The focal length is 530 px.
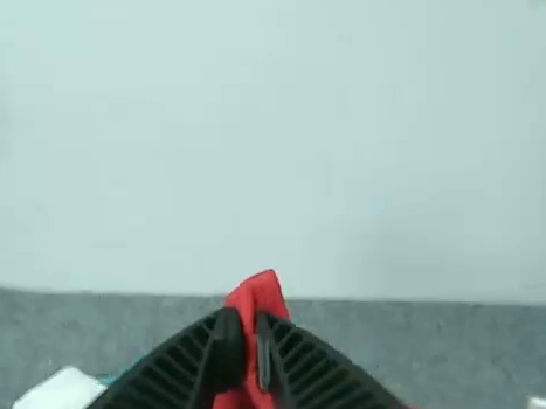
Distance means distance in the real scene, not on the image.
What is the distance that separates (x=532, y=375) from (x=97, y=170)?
0.48 metres

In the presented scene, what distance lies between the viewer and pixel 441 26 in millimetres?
464

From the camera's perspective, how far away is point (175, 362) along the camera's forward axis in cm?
10.7

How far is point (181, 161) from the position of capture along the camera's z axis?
542mm

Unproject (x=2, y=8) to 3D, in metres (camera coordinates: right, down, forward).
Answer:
(-0.234, -0.169, 0.470)

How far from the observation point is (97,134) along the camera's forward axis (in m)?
0.53

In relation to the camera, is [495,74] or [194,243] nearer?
[495,74]

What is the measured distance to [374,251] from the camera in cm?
58.7

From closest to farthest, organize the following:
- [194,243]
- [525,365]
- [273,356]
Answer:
1. [273,356]
2. [525,365]
3. [194,243]

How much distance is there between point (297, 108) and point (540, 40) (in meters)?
0.22

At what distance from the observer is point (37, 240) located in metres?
0.60

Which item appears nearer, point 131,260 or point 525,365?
point 525,365

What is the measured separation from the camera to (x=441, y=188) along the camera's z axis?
21.36 inches

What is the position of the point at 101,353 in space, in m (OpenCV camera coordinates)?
(-0.182, 0.158, 0.554)

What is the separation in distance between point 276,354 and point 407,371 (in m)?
0.45

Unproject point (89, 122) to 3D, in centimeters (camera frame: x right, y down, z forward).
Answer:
(-17.9, -8.0, 52.4)

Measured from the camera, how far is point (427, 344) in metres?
0.55

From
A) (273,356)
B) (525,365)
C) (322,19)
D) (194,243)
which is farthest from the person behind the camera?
(194,243)

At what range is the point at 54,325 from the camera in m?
0.59

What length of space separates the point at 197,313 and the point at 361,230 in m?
0.21

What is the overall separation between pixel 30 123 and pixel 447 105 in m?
0.40

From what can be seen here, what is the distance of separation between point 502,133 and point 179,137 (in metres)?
0.31

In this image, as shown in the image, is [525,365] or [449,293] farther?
[449,293]
